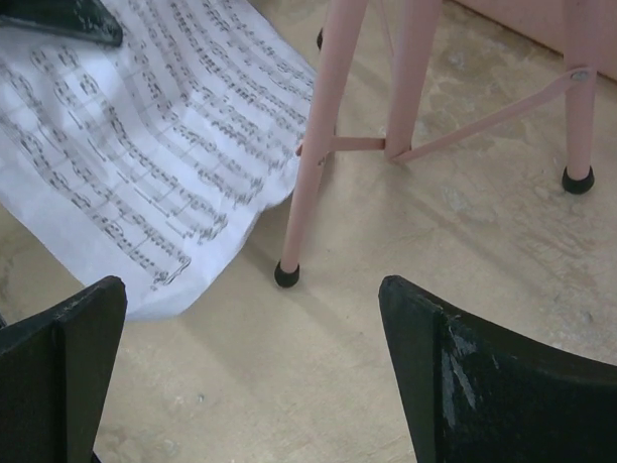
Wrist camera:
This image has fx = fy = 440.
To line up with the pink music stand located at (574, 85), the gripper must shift right.
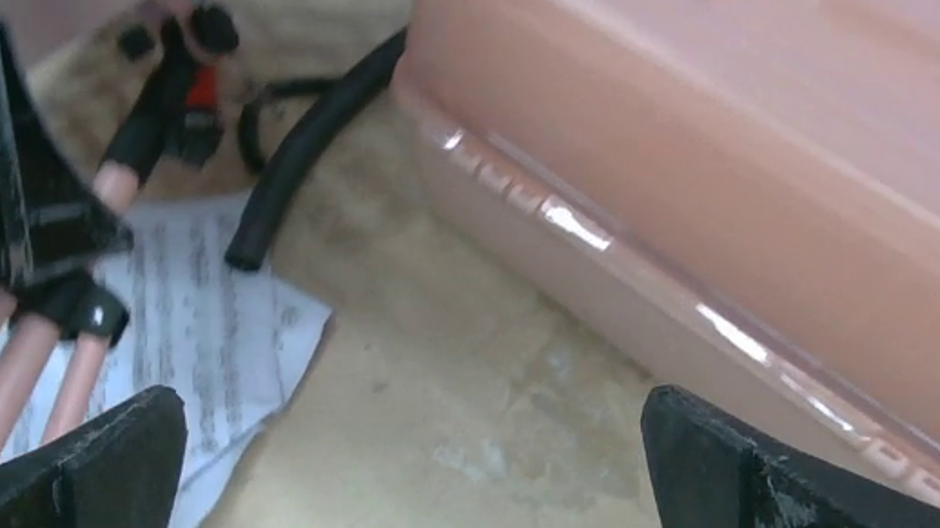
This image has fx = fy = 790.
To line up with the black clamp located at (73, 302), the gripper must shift left.
